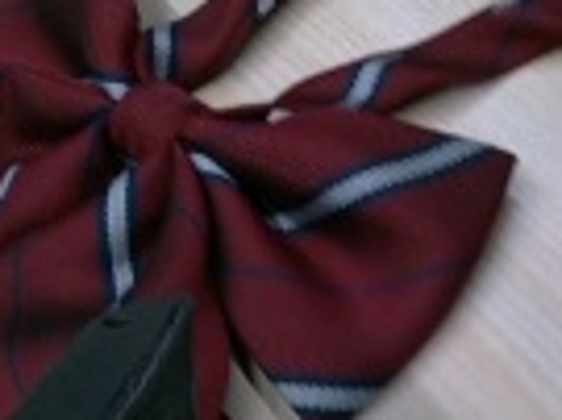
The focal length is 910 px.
The distance from the camera to the striped bow at (126, 210) is 0.17 meters.
The camera is separated from the spot at pixel (505, 214) by 0.16 meters.
Measured point to point, the spot at pixel (181, 110) and the striped bow at (126, 210) are 0.02 meters apart.
